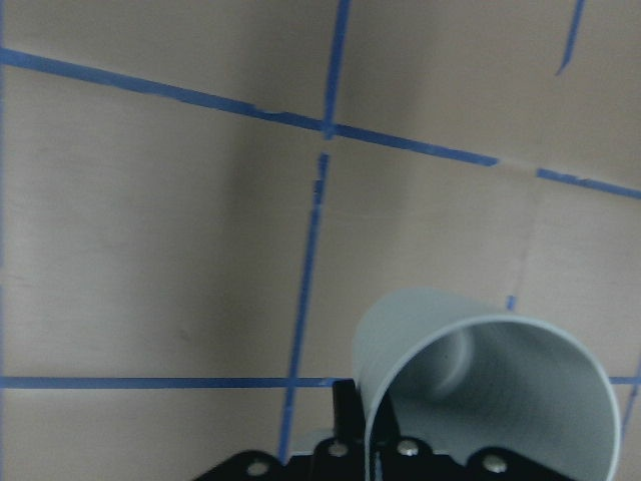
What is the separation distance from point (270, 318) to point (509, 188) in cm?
27.5

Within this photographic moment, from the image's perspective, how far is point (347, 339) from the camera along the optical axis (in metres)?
0.452

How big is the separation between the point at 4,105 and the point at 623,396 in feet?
2.473

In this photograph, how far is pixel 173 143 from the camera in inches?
14.09

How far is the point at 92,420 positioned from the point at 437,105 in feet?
1.333

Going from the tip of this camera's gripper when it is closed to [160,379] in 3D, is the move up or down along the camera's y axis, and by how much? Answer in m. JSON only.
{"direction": "down", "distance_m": 0.060}

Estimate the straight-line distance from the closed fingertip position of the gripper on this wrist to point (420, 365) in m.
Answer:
0.084

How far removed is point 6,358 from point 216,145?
0.228m

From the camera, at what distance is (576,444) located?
0.527ft

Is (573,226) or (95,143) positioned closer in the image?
(95,143)

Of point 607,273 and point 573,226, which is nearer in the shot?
point 573,226

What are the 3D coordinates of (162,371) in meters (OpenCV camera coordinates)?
(-0.137, 0.110, 0.397)

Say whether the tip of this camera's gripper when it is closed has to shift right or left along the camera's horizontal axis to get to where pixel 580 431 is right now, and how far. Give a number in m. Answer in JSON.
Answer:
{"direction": "right", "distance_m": 0.077}

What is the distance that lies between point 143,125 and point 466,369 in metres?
0.281

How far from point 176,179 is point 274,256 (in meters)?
0.104

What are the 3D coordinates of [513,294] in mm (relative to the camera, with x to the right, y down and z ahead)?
(210, 57, 513)

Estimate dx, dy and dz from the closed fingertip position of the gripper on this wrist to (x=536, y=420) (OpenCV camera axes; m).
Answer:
(0.070, 0.011, 0.019)

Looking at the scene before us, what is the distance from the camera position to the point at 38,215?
0.338 metres

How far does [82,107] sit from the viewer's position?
1.087 ft

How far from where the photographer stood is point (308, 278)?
424 mm

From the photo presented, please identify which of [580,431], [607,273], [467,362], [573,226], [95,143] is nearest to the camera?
[580,431]

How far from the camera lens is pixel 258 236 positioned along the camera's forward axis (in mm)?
399

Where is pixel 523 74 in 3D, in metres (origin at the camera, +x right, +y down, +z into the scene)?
(0.196, -0.164, 0.454)

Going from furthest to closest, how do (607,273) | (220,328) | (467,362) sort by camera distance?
(607,273), (220,328), (467,362)

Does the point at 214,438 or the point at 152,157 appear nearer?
the point at 152,157

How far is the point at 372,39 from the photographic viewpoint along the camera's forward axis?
39.3cm

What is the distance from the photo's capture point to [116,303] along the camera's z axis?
371 millimetres
